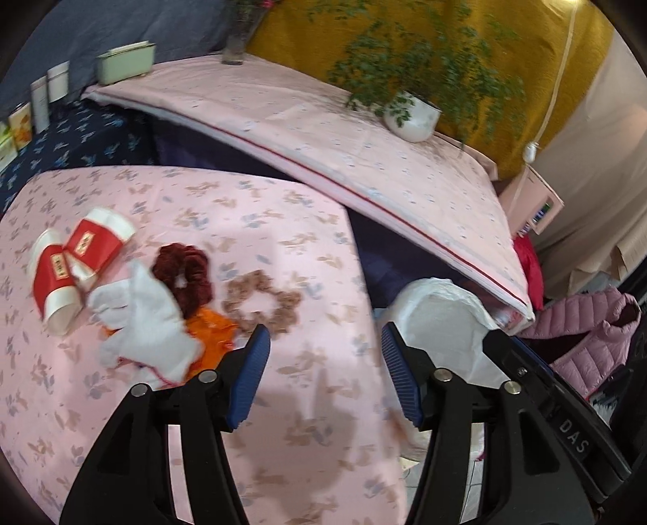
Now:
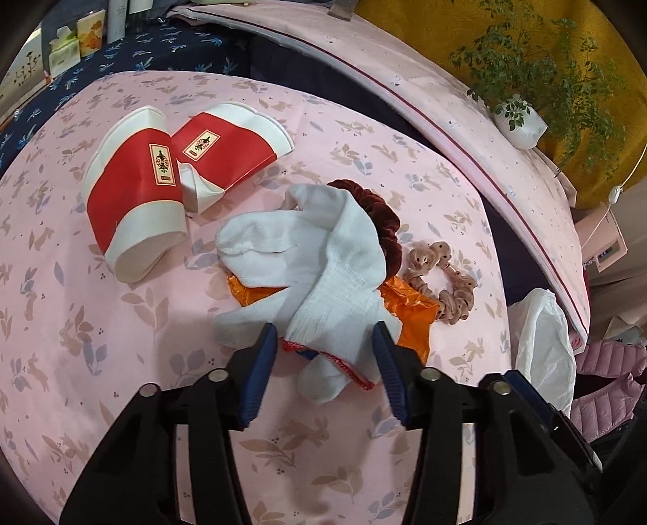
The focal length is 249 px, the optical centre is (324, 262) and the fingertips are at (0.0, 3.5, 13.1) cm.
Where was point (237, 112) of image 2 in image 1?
[101, 214]
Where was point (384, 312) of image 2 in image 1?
[181, 336]
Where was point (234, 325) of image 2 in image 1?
[106, 355]
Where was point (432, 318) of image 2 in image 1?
[228, 337]
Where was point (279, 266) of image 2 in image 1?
[126, 314]
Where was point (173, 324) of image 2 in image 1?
[83, 358]
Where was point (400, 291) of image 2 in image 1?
[208, 318]
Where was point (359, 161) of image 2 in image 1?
[197, 220]
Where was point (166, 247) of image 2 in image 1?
[73, 313]
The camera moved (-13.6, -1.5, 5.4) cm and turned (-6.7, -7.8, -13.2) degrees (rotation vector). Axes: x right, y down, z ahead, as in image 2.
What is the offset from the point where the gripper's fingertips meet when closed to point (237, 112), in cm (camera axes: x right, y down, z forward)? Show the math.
Match in image 1: (101, 214)
Lens distortion: too large to triangulate
Estimated depth ≈ 15.8 cm
Right of the camera ≈ -6.6 cm
Down from the camera ≈ -11.6 cm
Offset = (right, down, depth) − fingertips = (-6.6, -11.6, 15.8) − (0.0, 3.5, 13.1) = (-6.6, -15.1, 2.7) cm
Between the fingers? no
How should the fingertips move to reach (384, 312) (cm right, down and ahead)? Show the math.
Match in image 1: (181, 336)
Lens distortion: too large to triangulate
Estimated depth ≈ 13.5 cm
Right of the camera ≈ 3.4 cm
Down from the camera ≈ 2.8 cm
Offset = (right, down, depth) − fingertips = (3.4, 2.8, 13.5) − (0.0, 3.5, 13.1) = (3.4, -0.7, 0.4) cm
Between the fingers? maybe
